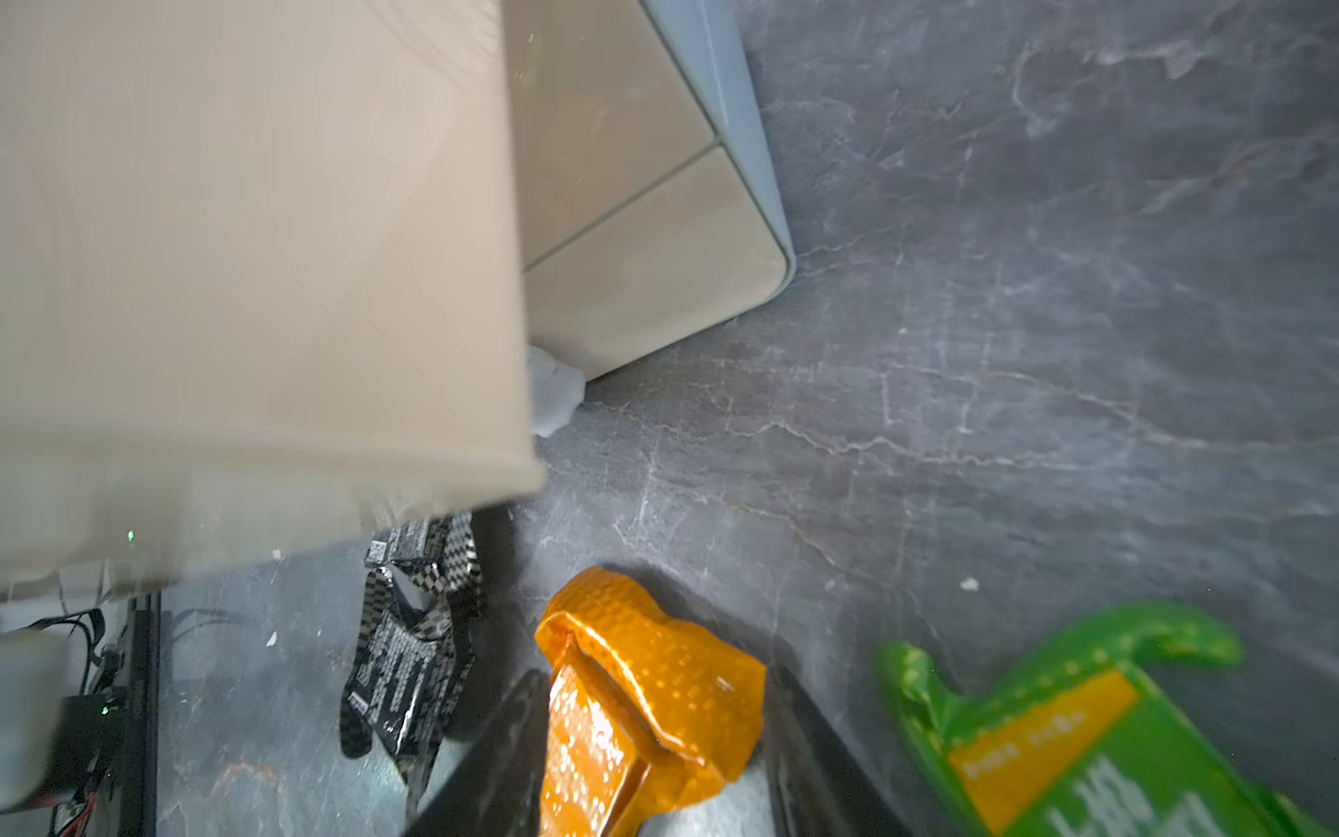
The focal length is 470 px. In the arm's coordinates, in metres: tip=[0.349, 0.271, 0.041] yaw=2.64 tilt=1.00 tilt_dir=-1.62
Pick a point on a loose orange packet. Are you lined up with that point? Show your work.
Loose orange packet: at (644, 713)
Spot straight below the gripper: (703, 676)
Error right in the image: about -0.013 m
Error up in the image: about -0.008 m
Image right, in the arm's axes = (cos(yaw), sin(yaw)) = (cos(2.64), sin(2.64)) = (-0.877, 0.481)
Image up, in the arm's axes = (-sin(yaw), cos(yaw)) = (-0.481, -0.877)
Move = error right * image right + error up * image up = -0.013 * (-0.877, 0.481) + (-0.008) * (-0.481, -0.877) = (0.015, 0.001) m
Target = tip + move = (0.349, 0.271) + (0.015, 0.001) = (0.364, 0.272) m
Distance to move = sqrt(0.015^2 + 0.001^2) = 0.015 m
Lined up (within 0.02 m)? 0.015 < 0.02, so yes
